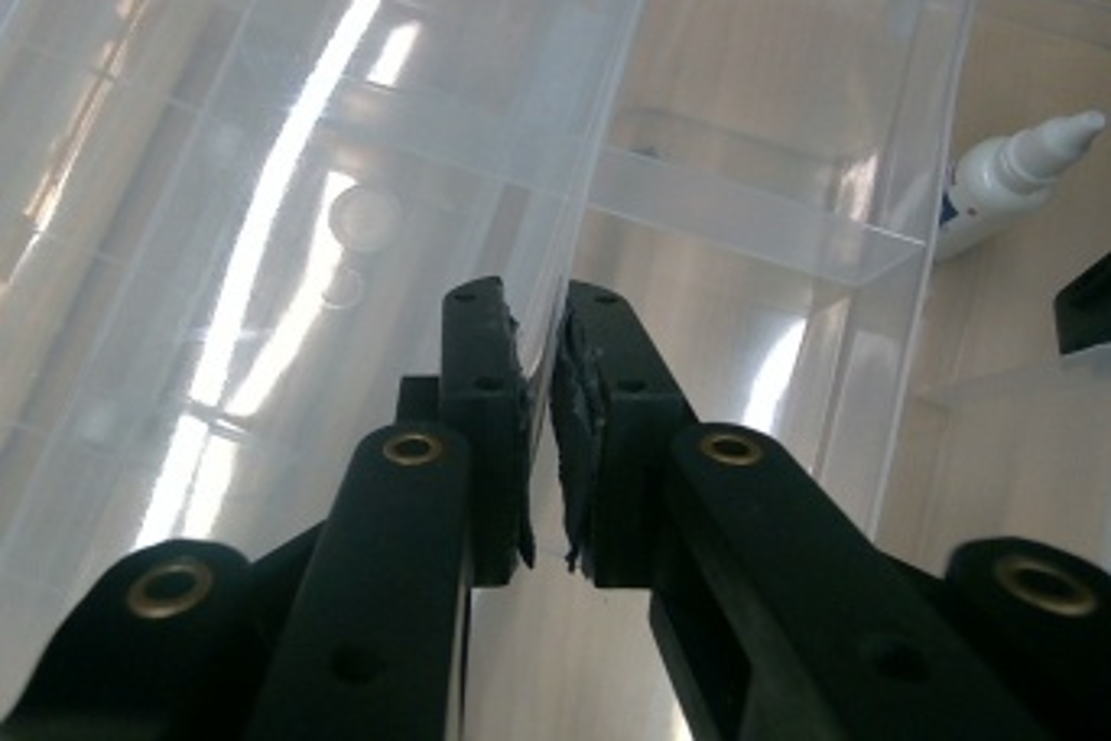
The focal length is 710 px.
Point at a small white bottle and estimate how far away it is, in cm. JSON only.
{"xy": [1005, 177], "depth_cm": 24.1}
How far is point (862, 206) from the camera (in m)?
0.307
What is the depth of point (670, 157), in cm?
31.2
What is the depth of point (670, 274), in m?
0.295
